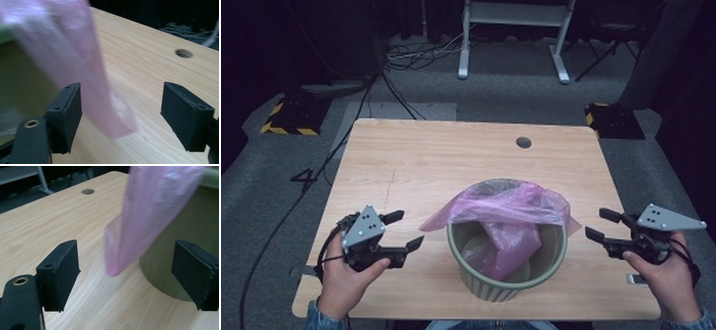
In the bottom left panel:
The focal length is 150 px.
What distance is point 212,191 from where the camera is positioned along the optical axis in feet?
0.438

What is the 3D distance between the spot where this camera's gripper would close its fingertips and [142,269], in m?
0.174

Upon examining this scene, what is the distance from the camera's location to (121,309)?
0.233 meters

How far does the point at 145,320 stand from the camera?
219mm

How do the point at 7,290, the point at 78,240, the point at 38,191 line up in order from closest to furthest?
the point at 7,290 < the point at 78,240 < the point at 38,191

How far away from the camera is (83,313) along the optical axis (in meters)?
0.230

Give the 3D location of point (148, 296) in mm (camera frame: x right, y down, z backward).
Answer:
(65, 81, -247)

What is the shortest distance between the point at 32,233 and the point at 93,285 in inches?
8.68

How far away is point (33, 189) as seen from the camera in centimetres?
211.2

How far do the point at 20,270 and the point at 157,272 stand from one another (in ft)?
0.839

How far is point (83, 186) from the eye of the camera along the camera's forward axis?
0.582 meters

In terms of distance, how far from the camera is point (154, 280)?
0.827 ft

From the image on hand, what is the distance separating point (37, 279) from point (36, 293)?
0.013m

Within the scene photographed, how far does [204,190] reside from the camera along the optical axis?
0.448 feet

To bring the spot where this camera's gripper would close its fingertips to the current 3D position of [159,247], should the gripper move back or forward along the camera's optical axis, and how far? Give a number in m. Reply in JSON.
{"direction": "forward", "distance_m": 0.095}

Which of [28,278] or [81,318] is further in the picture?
[81,318]

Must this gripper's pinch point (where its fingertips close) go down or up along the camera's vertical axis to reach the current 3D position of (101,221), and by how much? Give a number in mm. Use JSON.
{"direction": "up", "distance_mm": 82}

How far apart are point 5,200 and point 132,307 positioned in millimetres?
2242

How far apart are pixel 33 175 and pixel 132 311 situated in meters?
2.349

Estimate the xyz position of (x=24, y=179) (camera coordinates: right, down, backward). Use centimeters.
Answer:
(-112.1, -89.8, -198.1)

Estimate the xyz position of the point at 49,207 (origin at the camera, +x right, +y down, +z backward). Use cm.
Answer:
(-18.6, -12.7, -46.8)

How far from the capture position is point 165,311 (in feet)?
0.750

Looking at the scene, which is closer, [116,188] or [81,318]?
[81,318]

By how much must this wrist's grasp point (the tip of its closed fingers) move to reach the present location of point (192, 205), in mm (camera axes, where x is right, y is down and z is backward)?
(73, -52, -37)

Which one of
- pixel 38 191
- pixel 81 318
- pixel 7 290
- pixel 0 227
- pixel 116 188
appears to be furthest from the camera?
pixel 38 191

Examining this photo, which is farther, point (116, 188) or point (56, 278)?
point (116, 188)
